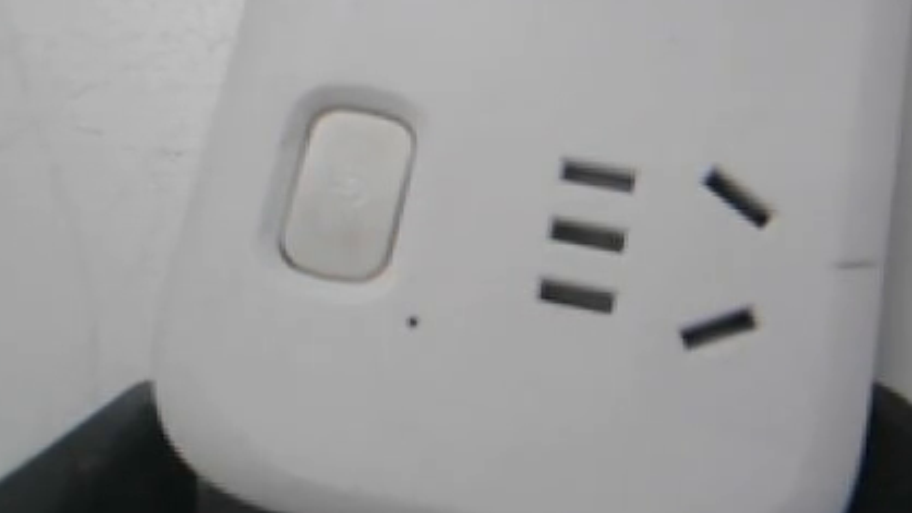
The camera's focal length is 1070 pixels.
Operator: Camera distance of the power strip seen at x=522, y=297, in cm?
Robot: 9 cm.
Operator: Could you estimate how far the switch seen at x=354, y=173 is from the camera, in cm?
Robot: 10 cm.
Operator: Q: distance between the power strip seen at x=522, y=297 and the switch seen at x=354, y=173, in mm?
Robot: 19 mm.
